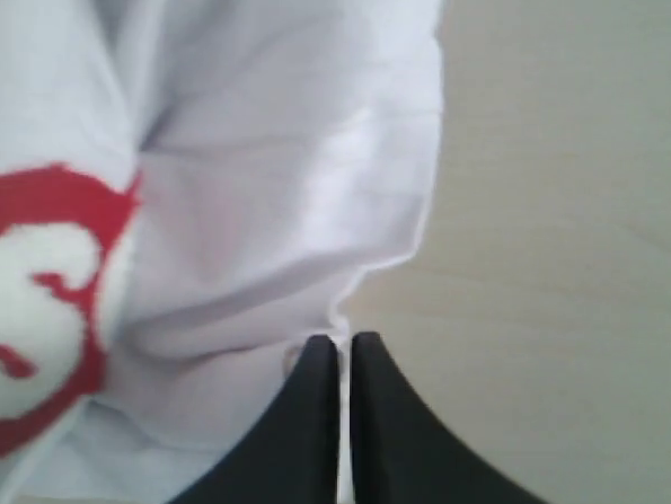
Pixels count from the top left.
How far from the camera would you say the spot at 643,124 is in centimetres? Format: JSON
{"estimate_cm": 12}
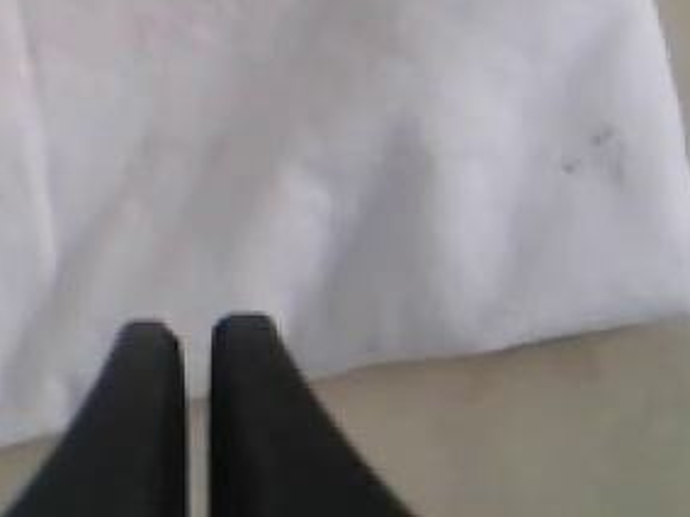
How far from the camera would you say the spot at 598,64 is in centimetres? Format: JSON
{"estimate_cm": 22}
